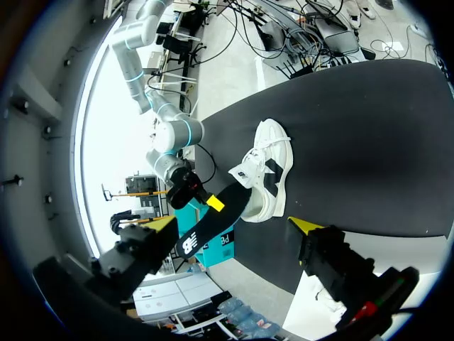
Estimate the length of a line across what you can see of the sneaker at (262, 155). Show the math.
Actual size ≈ 28.2 cm
Endpoints: (250, 222), (269, 118)
Size in pixels = √((269 − 250)² + (222 − 118)²) = 106 px
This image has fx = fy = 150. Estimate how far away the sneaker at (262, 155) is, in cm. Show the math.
Depth = focal length × actual size / size in pixels = 150 × 28.2 / 106 = 39.9 cm
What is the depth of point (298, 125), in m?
0.361
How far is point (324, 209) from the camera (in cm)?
30.7
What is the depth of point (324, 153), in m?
0.307
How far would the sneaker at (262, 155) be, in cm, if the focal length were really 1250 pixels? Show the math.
Depth = focal length × actual size / size in pixels = 1250 × 28.2 / 106 = 332.5 cm
